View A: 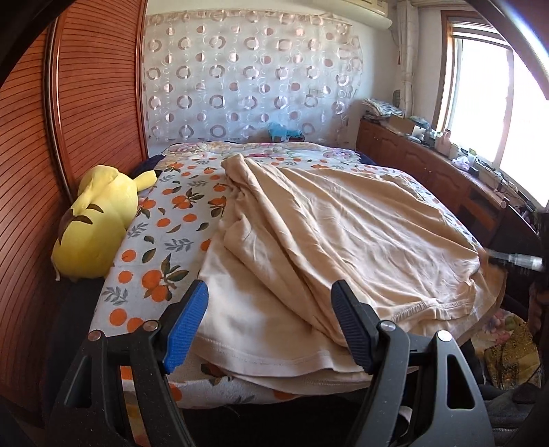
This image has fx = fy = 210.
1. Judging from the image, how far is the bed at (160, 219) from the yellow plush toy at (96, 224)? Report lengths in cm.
Approx. 30.2 centimeters
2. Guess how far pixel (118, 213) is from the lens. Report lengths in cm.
Approx. 50.3 centimeters
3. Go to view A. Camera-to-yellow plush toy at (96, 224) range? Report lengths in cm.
Approx. 40.5 centimeters
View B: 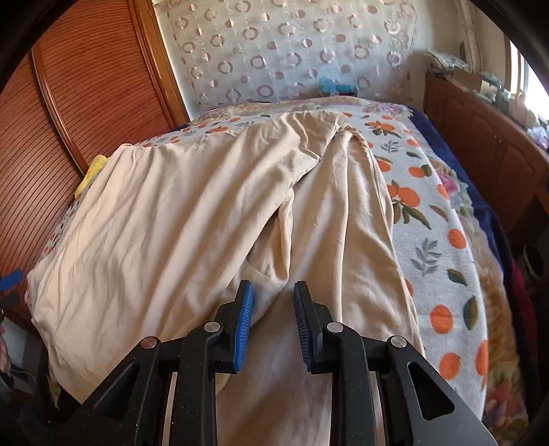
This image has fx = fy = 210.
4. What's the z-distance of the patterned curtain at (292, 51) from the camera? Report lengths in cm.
Approx. 137.2 centimeters
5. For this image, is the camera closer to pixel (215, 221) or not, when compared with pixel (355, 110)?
Yes
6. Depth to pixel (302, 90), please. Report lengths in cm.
Approx. 166.2 centimeters
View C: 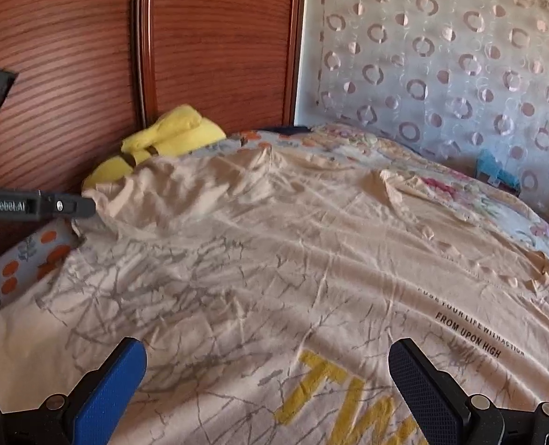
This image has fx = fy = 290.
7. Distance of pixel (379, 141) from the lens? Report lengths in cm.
Approx. 128.4 centimeters
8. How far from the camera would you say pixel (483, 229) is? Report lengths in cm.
Approx. 28.8 centimeters
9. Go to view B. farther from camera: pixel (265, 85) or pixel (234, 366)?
Pixel (265, 85)
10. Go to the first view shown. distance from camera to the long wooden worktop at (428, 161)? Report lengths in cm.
Approx. 124.3 centimeters
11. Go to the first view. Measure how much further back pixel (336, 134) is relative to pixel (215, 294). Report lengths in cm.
Approx. 192.2 centimeters
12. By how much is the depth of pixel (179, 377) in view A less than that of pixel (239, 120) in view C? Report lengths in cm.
94.5 centimeters
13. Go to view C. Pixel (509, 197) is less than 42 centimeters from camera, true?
No
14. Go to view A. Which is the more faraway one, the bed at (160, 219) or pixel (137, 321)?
The bed at (160, 219)
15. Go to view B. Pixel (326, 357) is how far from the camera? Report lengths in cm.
Approx. 6.6 centimeters
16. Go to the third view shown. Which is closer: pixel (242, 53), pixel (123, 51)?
Pixel (123, 51)
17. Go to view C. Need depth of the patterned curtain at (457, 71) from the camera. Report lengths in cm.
Approx. 140.4 centimeters
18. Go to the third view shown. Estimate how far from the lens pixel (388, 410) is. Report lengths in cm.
Approx. 13.0 centimeters
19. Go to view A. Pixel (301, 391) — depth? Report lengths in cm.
Approx. 13.1 centimeters
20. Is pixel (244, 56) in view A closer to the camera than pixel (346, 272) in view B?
No
